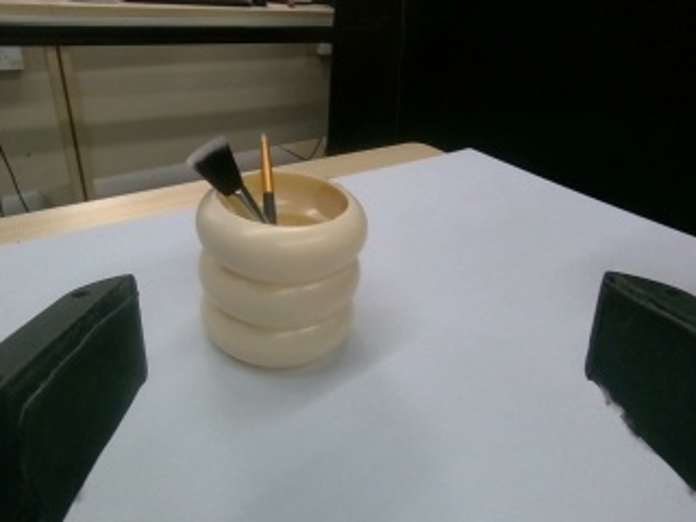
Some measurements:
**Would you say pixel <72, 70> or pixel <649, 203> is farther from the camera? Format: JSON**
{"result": "pixel <72, 70>"}

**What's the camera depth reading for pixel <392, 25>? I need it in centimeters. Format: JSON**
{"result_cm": 144}

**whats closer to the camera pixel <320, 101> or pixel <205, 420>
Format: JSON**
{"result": "pixel <205, 420>"}

